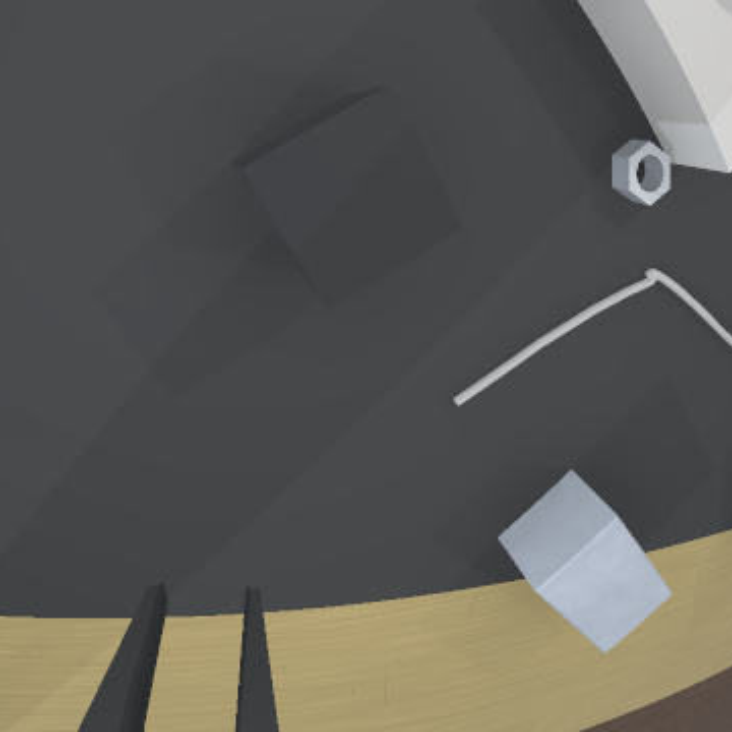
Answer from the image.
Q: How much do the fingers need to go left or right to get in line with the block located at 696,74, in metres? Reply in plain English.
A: The horizontal offset in the image from the tool tip to the block located at 696,74 is 0.143 metres right.
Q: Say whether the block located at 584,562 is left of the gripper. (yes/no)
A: no
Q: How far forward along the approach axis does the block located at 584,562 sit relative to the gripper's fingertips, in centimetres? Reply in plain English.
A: The block located at 584,562 lies ahead of the gripper tips, along the gripper axis, by 4.7 centimetres.
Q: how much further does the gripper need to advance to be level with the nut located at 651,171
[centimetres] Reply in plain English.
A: The nut located at 651,171 lies ahead of the gripper tips, along the gripper axis, by 9.4 centimetres.
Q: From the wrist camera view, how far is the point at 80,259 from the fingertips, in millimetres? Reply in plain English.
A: Measured at the fingertips, my distance to the point at 80,259 is 100 millimetres.
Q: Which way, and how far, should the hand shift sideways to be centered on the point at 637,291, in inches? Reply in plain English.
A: For the fingers to line up with the point at 637,291, the hand should shift 5.8 inches right.
